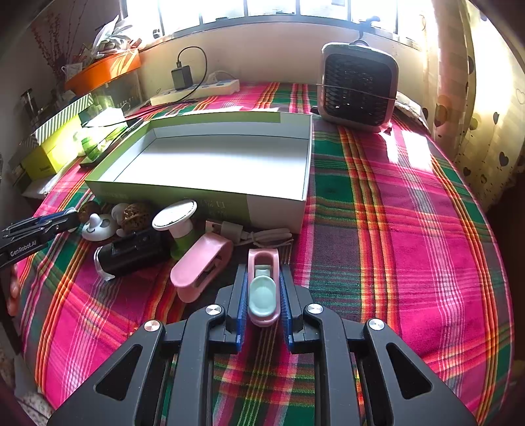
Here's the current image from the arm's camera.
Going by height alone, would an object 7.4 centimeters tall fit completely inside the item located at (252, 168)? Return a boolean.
False

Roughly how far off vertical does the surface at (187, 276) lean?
84 deg

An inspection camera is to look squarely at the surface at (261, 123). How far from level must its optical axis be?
4 deg

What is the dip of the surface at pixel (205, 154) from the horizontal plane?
2 deg

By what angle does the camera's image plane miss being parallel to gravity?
49 deg

